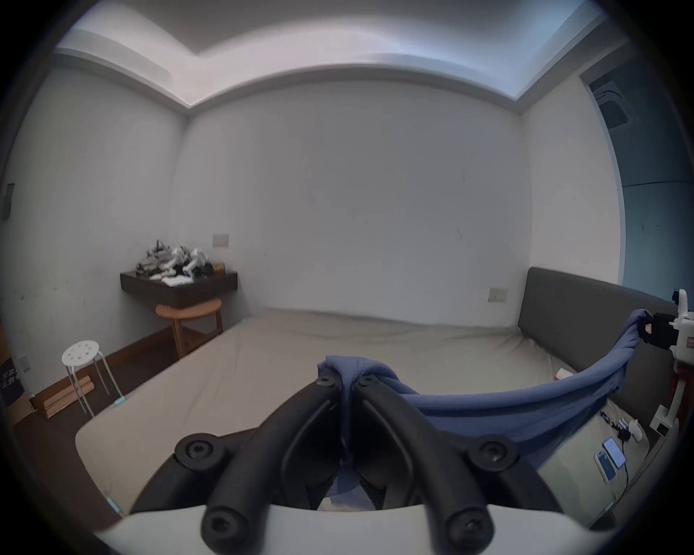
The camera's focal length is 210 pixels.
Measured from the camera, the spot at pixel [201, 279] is 114.8 cm away.
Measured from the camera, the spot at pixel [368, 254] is 134.4 cm away.
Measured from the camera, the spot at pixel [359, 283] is 138.5 cm away.
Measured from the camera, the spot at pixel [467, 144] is 111.9 cm away.
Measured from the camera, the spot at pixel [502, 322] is 129.7 cm away.
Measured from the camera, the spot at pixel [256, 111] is 124.5 cm away.
